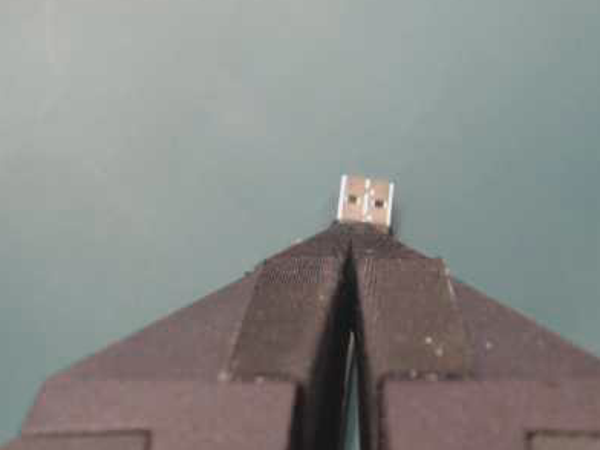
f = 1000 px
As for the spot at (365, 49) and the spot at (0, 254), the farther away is the spot at (365, 49).
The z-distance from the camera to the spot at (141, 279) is 0.20 meters.
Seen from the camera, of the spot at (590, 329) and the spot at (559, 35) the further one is the spot at (559, 35).
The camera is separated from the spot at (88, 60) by 0.23 meters.
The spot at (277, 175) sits 0.21 meters from the camera.
